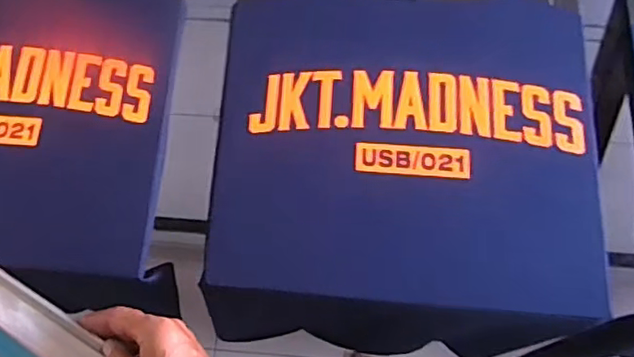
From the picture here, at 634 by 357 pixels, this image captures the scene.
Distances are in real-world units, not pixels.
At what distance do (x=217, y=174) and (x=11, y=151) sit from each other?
231mm

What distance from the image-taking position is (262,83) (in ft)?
2.24

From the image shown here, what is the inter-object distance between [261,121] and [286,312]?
1.056 ft

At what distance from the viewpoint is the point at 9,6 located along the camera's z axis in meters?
0.70

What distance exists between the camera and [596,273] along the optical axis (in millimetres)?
629

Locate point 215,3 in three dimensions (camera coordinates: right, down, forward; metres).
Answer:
(-0.125, -0.211, 0.714)

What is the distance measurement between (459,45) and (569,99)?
0.13 meters

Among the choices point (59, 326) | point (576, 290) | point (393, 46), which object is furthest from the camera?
point (393, 46)

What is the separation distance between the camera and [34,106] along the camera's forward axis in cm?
64.6

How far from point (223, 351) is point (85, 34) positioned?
838mm

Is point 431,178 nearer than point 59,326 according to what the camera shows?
No

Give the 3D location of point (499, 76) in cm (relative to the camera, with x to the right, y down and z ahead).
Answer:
(20.3, -11.6, 71.2)

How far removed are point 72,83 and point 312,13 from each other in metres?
0.29

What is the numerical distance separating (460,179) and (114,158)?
1.227ft

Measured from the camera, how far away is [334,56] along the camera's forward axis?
2.361 feet

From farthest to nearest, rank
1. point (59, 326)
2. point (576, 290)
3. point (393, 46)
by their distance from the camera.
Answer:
point (393, 46)
point (576, 290)
point (59, 326)

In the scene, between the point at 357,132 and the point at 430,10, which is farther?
the point at 430,10

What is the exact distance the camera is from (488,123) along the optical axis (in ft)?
2.20

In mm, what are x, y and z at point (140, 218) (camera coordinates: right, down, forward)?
(-190, 42, 616)

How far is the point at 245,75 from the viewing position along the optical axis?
687mm

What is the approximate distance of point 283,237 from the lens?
0.64m

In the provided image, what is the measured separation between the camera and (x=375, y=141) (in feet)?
2.16

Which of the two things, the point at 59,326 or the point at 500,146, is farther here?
the point at 500,146
